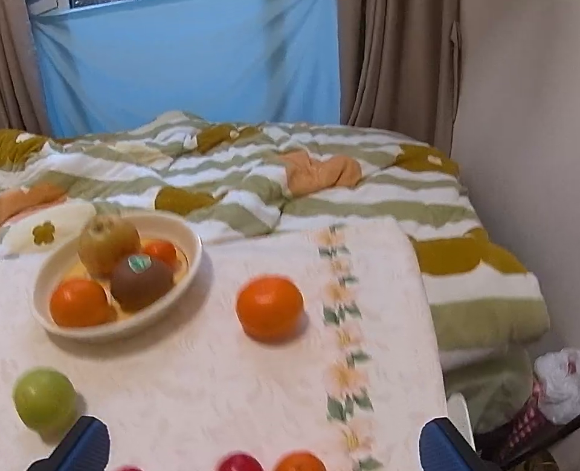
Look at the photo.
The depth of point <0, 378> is 27 centimeters.
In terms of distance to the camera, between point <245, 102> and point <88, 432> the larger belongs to point <245, 102>.
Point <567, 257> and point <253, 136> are 95 centimeters apart.
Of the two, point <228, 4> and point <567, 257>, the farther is point <228, 4>.
